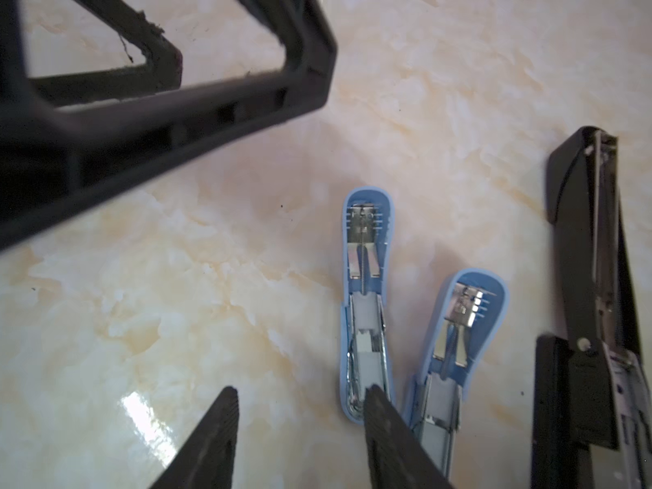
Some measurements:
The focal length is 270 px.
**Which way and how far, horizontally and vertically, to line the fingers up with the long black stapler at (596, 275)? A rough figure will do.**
Right by 16 cm, up by 1 cm.

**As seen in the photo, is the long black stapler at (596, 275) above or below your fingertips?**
Above.

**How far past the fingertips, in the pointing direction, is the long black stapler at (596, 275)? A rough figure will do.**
6 cm.

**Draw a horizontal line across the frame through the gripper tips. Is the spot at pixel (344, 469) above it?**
No.

